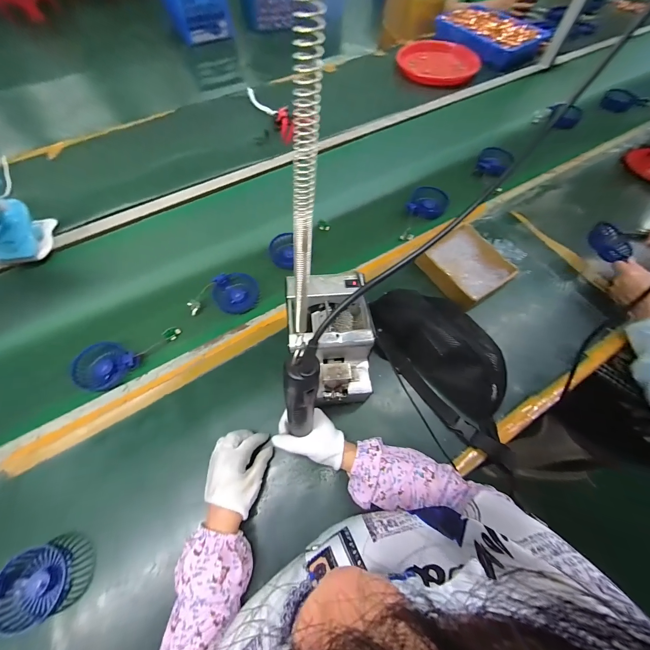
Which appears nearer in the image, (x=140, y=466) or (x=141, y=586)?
(x=141, y=586)

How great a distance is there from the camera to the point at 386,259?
2.097 ft

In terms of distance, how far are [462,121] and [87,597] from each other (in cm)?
127.1

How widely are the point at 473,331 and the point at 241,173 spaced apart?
0.690 meters

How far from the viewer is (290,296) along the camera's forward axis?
1.463 feet

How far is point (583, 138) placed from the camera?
74.9 centimetres

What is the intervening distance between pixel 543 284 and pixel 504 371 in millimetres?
257

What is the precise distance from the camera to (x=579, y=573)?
21.1cm

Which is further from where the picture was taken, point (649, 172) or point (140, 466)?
point (649, 172)

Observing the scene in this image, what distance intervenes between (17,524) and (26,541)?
0.029 metres

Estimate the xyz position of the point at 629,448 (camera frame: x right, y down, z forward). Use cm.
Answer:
(76.4, 30.9, 73.8)

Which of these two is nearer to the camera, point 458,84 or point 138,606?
point 138,606

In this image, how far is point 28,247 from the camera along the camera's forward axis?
2.102 feet

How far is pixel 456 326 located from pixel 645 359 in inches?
12.37

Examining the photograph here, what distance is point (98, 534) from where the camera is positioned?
432 millimetres

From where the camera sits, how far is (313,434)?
431mm

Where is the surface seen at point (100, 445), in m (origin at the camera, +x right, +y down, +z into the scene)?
(-0.360, 0.193, 0.473)

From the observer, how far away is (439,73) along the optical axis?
3.025 feet

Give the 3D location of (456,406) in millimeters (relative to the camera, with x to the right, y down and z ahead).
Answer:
(233, 144, 521)

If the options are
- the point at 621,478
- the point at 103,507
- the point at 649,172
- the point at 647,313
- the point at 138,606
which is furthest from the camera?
the point at 621,478

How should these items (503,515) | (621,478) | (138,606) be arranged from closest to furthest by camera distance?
(503,515), (138,606), (621,478)

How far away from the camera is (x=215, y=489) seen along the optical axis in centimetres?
41.4

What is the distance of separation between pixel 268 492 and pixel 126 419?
266 mm
